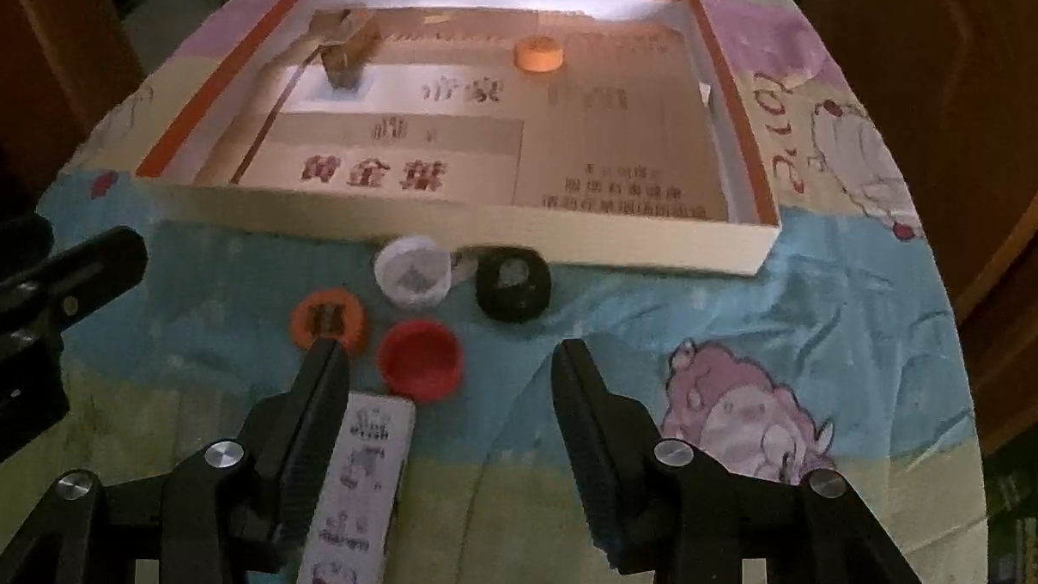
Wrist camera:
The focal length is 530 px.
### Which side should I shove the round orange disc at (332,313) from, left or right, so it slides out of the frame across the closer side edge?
Right.

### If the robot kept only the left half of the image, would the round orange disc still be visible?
Yes.

